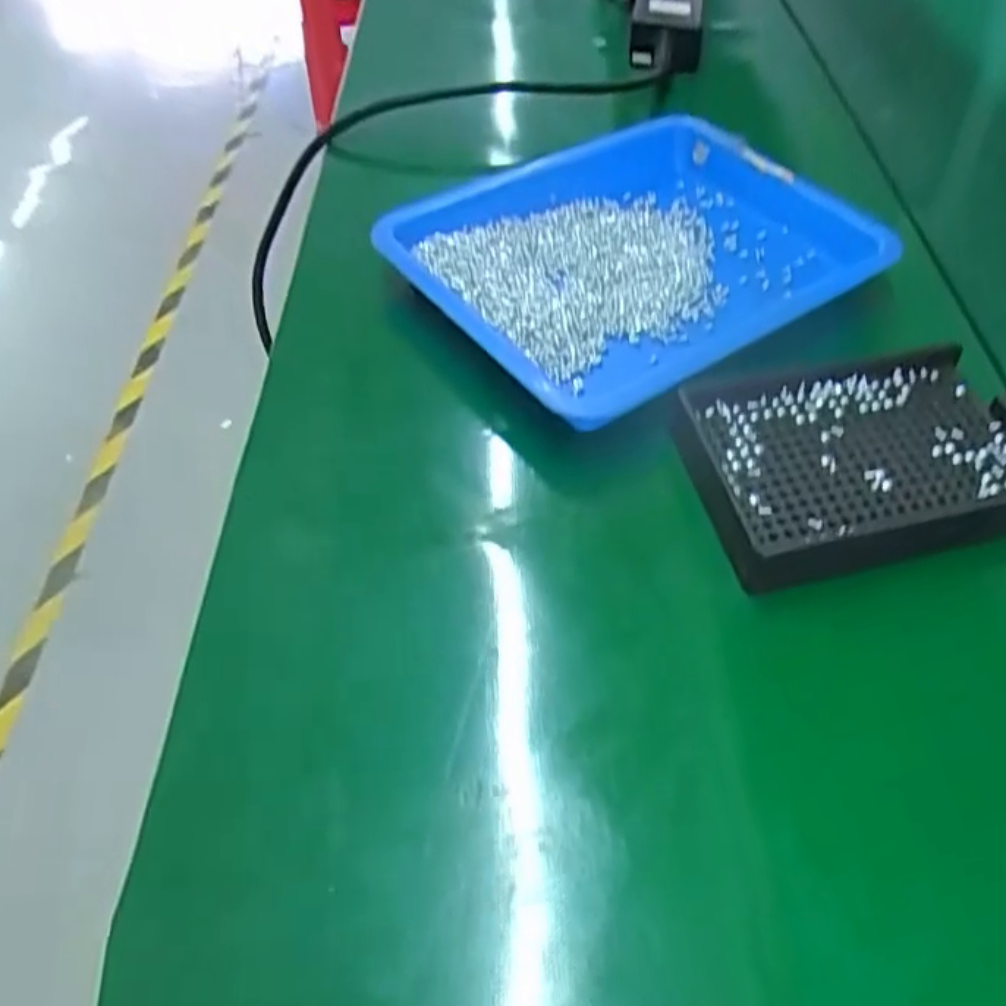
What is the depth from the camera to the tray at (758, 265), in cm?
41.9
